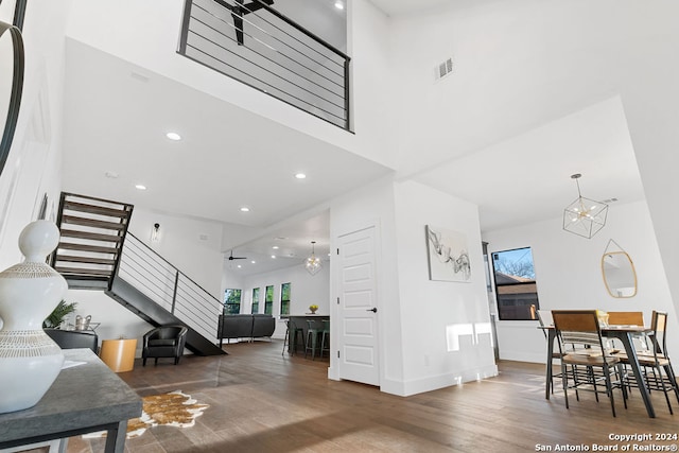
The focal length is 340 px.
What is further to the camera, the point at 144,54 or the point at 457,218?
the point at 457,218

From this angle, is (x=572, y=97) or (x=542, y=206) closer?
(x=572, y=97)

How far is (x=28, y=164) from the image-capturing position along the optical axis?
2.06 metres

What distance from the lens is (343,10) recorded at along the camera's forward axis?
6055 mm

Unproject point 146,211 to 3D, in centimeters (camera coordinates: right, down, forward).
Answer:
(-449, -35, 787)

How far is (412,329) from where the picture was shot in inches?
166

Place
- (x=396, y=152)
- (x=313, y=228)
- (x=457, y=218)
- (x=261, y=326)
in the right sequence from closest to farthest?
1. (x=396, y=152)
2. (x=457, y=218)
3. (x=313, y=228)
4. (x=261, y=326)

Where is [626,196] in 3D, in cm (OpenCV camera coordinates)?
(465, -48, 547)

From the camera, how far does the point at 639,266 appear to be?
5668mm

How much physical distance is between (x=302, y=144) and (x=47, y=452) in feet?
10.4

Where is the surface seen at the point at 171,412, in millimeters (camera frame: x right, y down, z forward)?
(-1558, 1721, 3131)

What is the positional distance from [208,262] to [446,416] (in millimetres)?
7021

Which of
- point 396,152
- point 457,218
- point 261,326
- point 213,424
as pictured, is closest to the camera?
point 213,424

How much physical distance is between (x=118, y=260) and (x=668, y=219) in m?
6.98

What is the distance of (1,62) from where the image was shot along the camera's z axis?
979 mm

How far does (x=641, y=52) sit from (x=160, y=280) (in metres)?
8.55

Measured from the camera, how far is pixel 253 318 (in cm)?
1182

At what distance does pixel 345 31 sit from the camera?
658 cm

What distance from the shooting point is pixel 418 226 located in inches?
185

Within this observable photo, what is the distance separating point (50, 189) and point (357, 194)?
359 cm

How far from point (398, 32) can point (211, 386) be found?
560 centimetres

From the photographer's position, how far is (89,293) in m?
6.59
